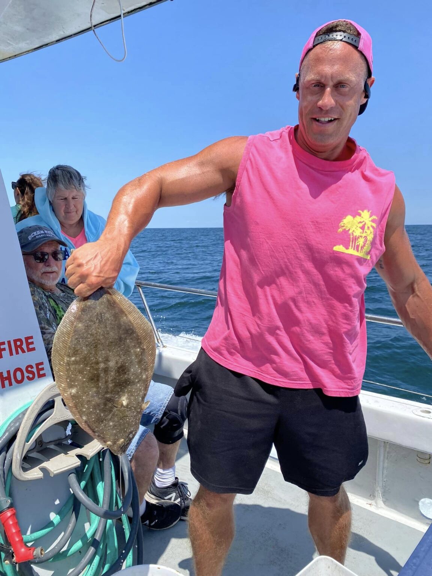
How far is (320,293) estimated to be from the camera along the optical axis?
1.81 meters

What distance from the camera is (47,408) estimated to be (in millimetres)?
1915

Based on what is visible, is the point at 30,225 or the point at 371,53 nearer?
the point at 371,53

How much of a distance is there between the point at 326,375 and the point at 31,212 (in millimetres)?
2639

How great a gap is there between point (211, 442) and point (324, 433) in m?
0.51

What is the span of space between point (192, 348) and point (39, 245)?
1919 millimetres

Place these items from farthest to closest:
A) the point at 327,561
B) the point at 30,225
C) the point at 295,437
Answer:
the point at 30,225
the point at 295,437
the point at 327,561

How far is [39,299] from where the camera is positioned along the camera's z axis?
2387 mm

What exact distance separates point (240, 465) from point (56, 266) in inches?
62.8

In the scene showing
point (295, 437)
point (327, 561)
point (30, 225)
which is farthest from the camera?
point (30, 225)

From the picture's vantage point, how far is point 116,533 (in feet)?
7.16

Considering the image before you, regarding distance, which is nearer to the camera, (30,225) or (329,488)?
(329,488)

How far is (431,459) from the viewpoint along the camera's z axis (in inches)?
114

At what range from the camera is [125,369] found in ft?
4.42

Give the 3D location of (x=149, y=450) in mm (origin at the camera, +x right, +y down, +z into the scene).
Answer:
(-387, 946, 2516)

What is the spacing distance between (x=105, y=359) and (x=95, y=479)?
1.11 metres

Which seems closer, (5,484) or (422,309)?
(5,484)

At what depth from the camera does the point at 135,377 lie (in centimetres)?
137

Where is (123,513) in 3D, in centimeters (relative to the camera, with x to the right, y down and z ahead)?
(-41, 100, 192)

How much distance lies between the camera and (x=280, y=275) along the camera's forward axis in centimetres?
179

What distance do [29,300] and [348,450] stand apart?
1.61 meters

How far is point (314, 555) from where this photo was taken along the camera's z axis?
2.66 metres

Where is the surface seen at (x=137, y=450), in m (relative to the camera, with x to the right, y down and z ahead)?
(-0.45, 0.93, 2.48)
